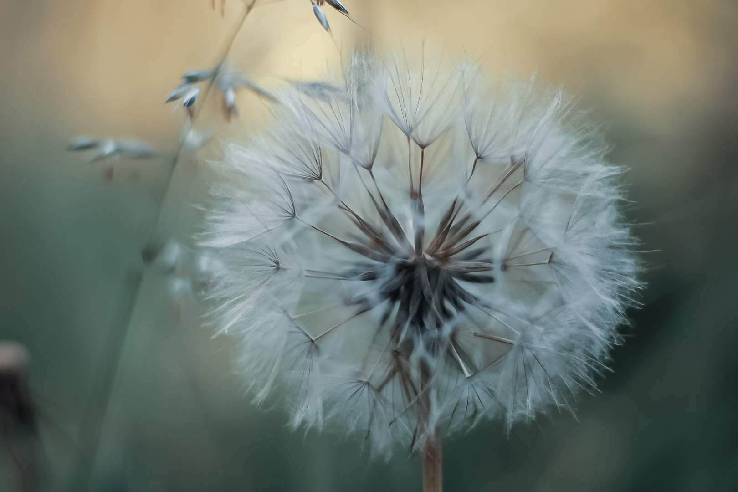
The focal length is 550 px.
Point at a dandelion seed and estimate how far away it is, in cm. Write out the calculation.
Pixel: (420, 252)
Edge pixels: (213, 263), (630, 248)
Size in the image = sqrt((630 - 213)^2 + (263 - 248)^2) = 417 px
Actual size ≈ 6.0 cm
Depth = focal length * actual size / size in the image = 550 * 6.0 / 417 = 7.9 cm
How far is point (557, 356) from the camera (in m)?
0.077
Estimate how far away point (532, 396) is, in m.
0.077
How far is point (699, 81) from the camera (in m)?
0.103
